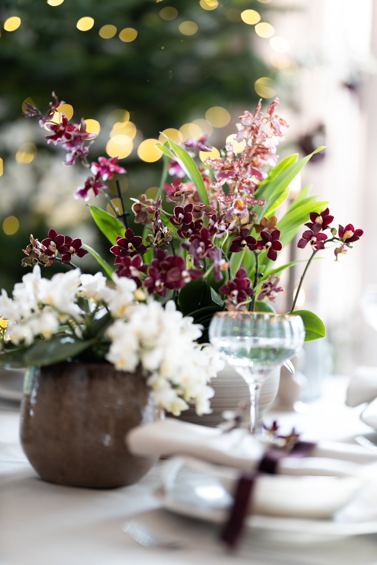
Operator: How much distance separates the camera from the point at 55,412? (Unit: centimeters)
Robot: approximately 81.2 cm
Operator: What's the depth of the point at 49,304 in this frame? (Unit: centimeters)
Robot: approximately 83.2 cm
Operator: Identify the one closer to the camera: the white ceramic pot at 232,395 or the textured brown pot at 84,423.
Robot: the textured brown pot
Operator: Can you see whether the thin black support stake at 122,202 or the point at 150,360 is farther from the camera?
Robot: the thin black support stake at 122,202
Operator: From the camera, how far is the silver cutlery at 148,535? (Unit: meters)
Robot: approximately 0.712 m
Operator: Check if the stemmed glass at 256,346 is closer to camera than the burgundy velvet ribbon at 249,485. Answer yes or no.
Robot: no
